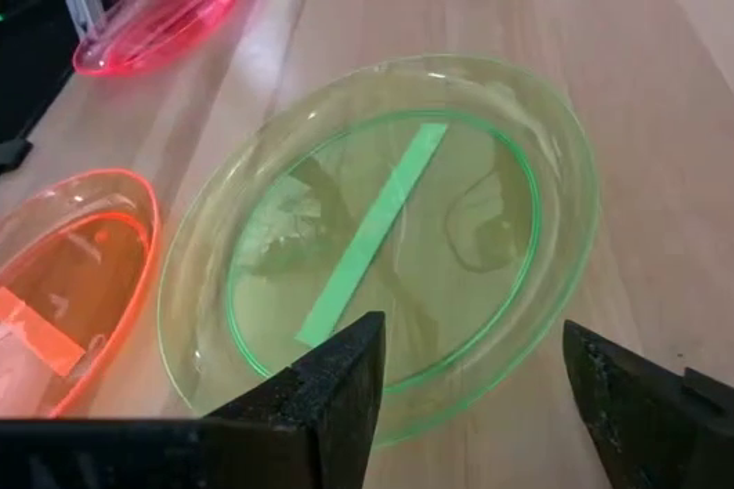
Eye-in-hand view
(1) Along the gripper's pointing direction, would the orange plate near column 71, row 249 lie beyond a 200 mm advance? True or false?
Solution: false
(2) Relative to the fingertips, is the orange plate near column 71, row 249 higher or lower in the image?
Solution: higher
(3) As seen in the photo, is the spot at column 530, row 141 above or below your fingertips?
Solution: above
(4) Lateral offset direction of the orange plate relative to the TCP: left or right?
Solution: left
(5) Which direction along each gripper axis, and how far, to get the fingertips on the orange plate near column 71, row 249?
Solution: 189 mm left, 22 mm down and 113 mm forward
